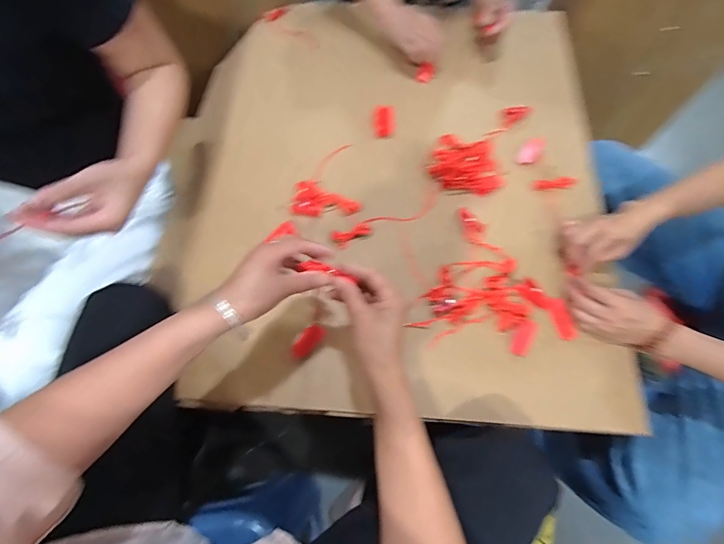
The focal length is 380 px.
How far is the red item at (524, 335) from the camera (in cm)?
52.6
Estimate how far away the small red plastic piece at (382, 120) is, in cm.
65.8
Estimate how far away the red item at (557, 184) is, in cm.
63.4
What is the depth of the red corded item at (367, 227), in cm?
59.6
